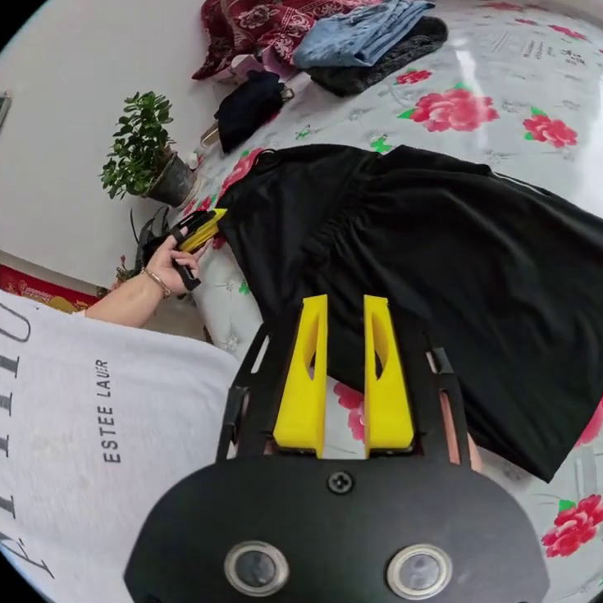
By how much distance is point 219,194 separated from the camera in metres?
0.72

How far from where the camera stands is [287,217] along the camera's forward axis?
0.38 meters

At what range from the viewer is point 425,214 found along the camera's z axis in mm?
239

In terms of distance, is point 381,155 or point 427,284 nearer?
point 427,284

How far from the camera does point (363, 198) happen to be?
302 mm

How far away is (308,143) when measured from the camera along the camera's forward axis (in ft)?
1.60

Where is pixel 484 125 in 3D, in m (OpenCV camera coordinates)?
(0.276, -0.283, 0.224)

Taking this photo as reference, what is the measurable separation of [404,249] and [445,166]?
0.13 metres

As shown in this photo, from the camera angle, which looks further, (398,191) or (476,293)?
(398,191)

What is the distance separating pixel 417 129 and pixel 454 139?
7.8 centimetres

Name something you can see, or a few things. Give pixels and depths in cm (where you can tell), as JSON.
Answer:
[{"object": "black pants", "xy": [471, 256], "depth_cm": 20.3}, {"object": "potted plant", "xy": [142, 148]}, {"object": "flowered bed", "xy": [594, 90]}, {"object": "black bag", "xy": [249, 107], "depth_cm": 67.7}]

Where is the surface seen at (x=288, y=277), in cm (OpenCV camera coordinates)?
(-2.1, -3.7, 36.0)

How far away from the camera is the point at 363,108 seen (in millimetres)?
408

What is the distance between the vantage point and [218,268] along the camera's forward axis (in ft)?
1.76

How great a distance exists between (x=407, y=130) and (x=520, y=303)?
349 mm

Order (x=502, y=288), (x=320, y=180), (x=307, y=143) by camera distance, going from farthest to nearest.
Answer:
(x=307, y=143) > (x=320, y=180) > (x=502, y=288)

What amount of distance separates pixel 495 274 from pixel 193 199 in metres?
1.07

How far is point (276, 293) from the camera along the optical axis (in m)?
0.37
